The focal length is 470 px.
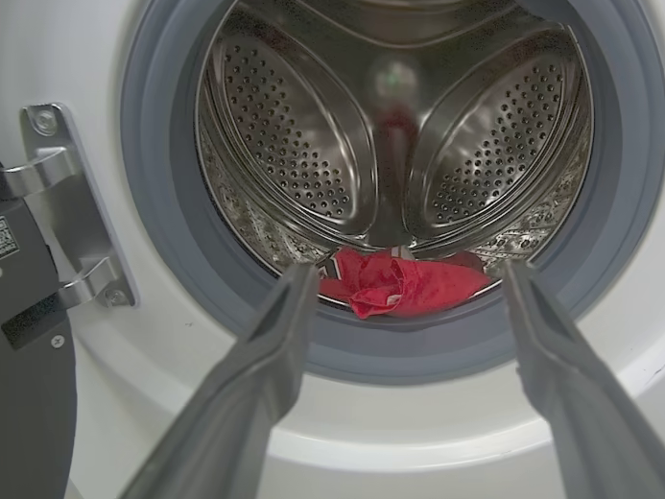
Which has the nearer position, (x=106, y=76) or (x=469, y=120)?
(x=106, y=76)

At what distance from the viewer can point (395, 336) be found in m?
0.391

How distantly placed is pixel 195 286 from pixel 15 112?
0.478 ft

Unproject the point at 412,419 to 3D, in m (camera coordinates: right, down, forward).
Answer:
(0.066, 0.144, 0.393)

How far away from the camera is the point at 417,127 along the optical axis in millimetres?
643

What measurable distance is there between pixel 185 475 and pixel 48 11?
29.5 centimetres

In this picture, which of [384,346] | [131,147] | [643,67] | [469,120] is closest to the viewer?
[643,67]

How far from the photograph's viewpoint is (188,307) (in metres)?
0.364

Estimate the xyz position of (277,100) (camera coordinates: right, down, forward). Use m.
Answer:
(-0.073, -0.204, 0.665)

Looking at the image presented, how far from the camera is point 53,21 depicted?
0.281 meters

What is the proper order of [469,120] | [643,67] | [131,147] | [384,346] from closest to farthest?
[643,67], [131,147], [384,346], [469,120]

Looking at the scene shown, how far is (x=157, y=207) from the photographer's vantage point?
326mm

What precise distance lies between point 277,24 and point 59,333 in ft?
1.476

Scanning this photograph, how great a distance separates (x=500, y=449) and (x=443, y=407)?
0.198ft

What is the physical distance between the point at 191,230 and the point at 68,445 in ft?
0.508

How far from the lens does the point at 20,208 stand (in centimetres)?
28.6

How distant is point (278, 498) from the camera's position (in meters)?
0.433

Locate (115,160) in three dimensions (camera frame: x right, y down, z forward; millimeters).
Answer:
(-132, -55, 316)

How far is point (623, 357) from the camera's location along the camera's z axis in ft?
1.101

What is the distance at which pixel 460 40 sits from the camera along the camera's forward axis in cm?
59.1

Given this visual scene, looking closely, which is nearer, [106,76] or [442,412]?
[106,76]

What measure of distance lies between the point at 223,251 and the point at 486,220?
1.427ft
